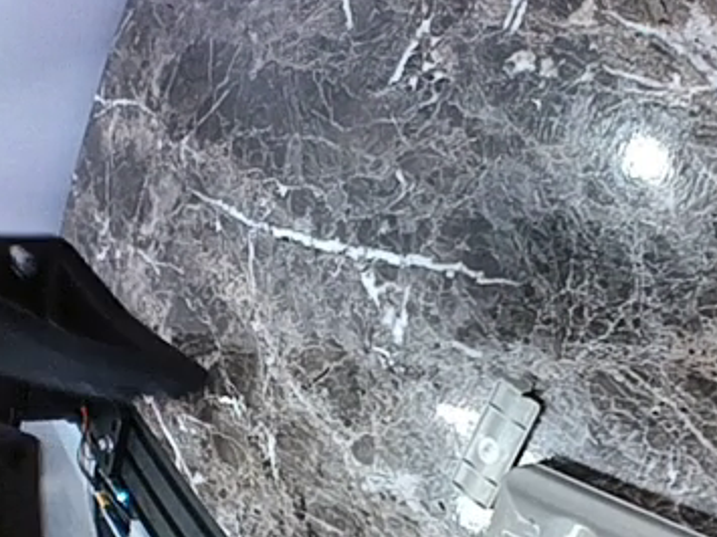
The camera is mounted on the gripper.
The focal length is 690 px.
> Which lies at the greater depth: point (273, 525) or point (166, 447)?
Point (166, 447)
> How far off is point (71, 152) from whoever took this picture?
0.703 m
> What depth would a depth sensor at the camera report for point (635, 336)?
0.242 m
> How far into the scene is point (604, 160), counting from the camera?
0.257 m
